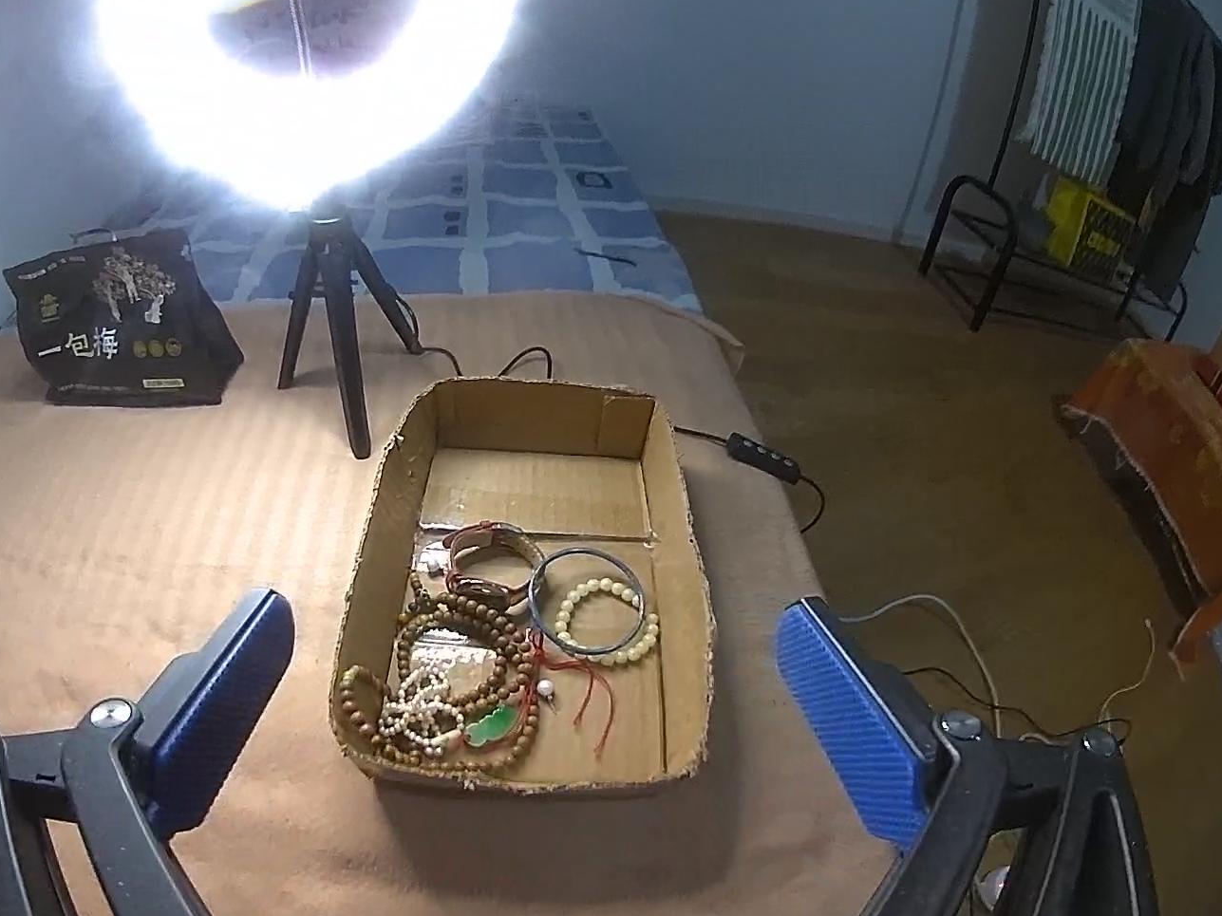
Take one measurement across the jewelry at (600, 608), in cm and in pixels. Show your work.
Actual size ~ 7.6 cm
Endpoints: (532, 574), (643, 630)
Size in the image = sqrt((643 - 532)**2 + (630 - 574)**2) = 124 px
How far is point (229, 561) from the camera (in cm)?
35.5
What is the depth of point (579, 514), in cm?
39.2
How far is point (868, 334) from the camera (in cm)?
125.2
